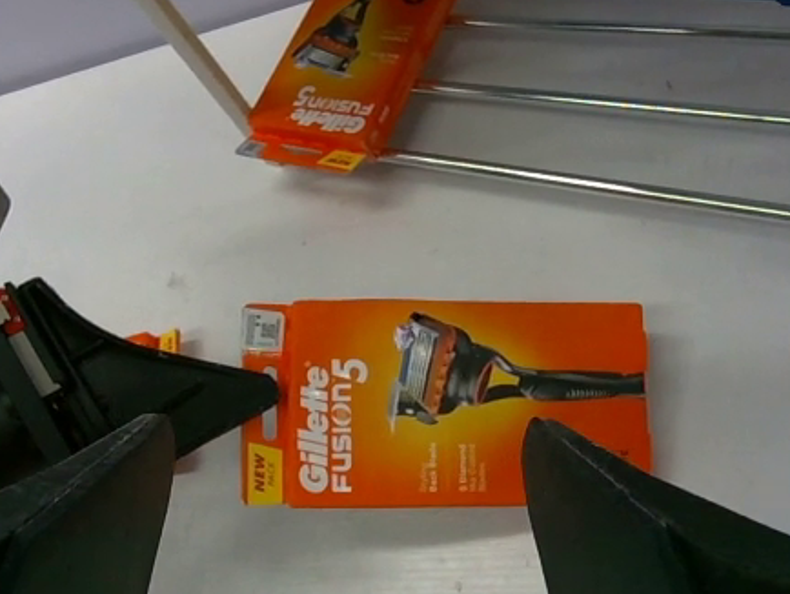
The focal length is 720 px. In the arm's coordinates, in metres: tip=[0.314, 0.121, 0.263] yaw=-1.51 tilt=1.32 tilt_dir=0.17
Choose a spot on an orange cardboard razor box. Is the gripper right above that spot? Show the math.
Orange cardboard razor box: at (410, 401)
Where the gripper would land: (547, 563)
Offset right in the picture ≈ -0.044 m
Offset up in the picture ≈ 0.069 m
Picture right, in the arm's axes = (cos(yaw), sin(yaw)) = (cos(-1.51), sin(-1.51)) = (0.061, -0.998)
Picture up, in the arm's axes = (-sin(yaw), cos(yaw)) = (0.998, 0.061)
Move = offset right · picture right + offset up · picture up = -0.044 · (0.061, -0.998) + 0.069 · (0.998, 0.061) = (0.066, 0.048) m
Goal = tip + move = (0.314, 0.121) + (0.066, 0.048) = (0.380, 0.169) m
Length of the move = √(0.066² + 0.048²) = 0.082 m
Lined up (within 0.02 m)? 0.082 ≥ 0.02, so no
